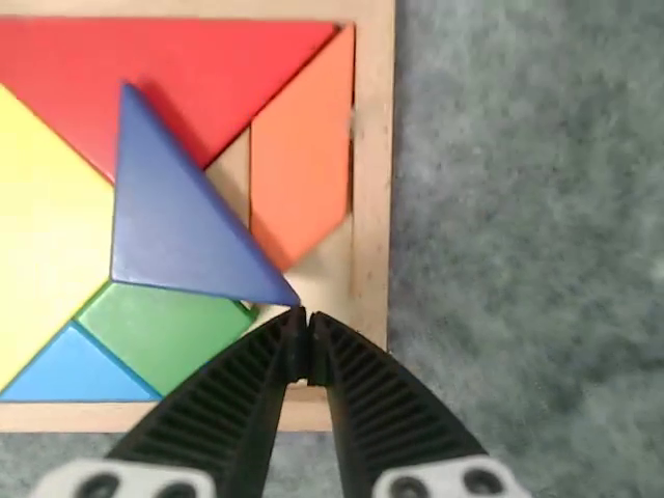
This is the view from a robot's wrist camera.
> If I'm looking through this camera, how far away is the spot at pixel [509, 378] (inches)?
approx. 5.8in
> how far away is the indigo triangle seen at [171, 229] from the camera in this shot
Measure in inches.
approx. 4.7in
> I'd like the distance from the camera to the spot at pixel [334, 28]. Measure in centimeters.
approx. 11.8cm
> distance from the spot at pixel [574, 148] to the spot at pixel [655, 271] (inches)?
approx. 1.7in
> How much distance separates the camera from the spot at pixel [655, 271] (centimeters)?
approx. 13.9cm
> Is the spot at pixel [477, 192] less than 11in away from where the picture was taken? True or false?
true
